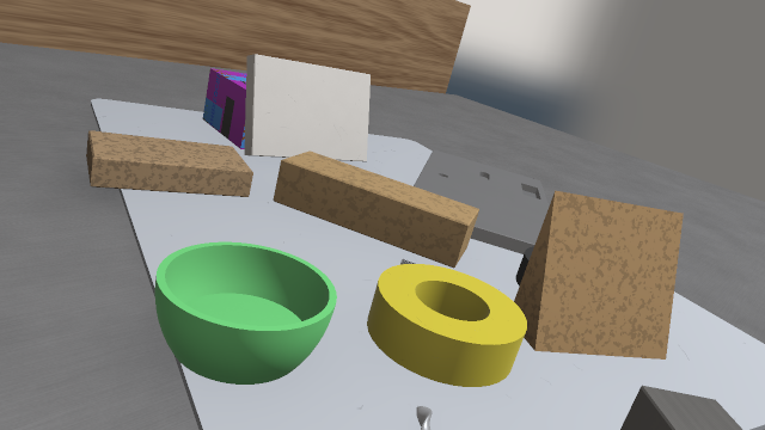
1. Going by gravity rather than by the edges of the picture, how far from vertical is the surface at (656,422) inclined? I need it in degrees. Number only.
1
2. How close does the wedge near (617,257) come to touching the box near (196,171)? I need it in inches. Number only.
6.5
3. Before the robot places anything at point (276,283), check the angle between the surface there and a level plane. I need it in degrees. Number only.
76
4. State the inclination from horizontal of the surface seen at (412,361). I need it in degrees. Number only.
90
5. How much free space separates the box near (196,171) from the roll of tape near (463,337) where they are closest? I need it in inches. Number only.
4.9
